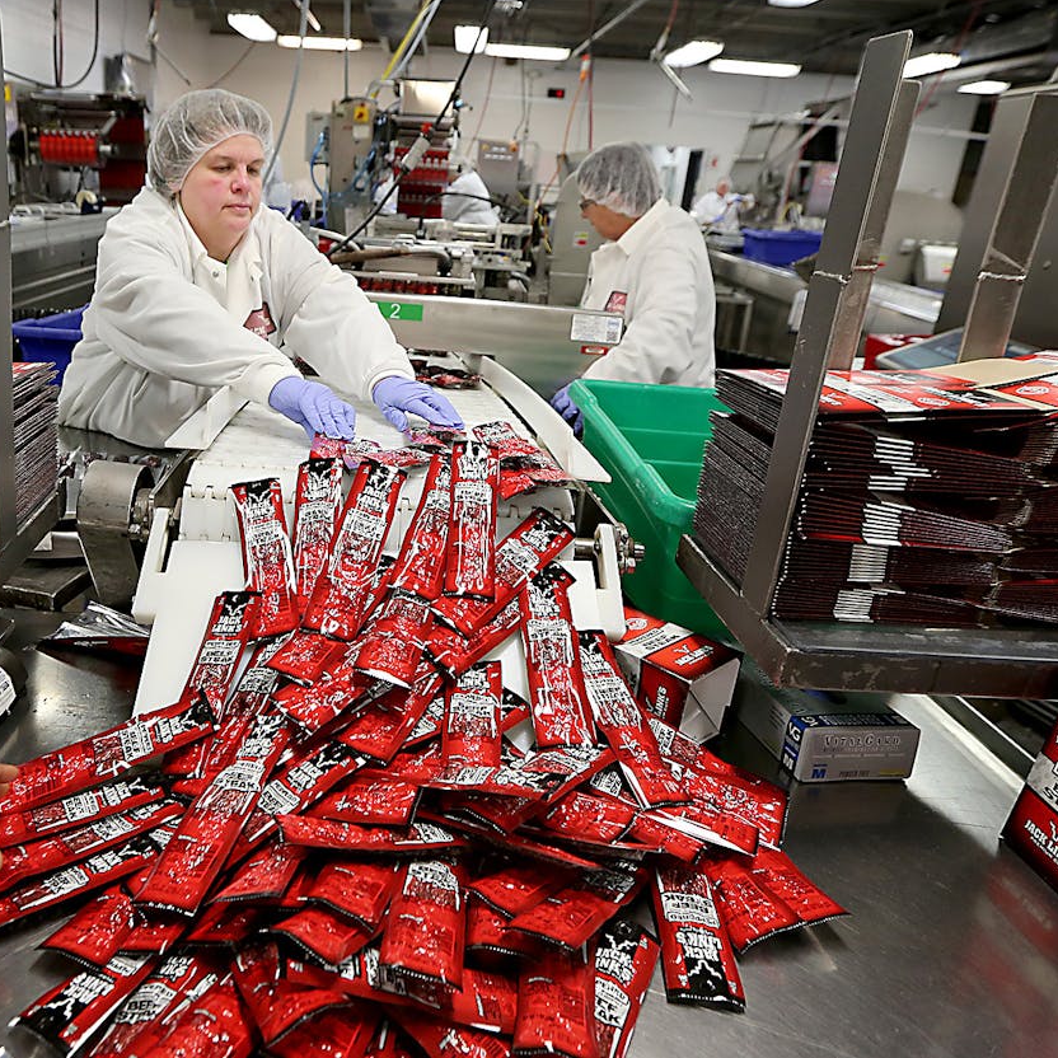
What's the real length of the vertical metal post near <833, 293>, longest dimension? 0.447 m.
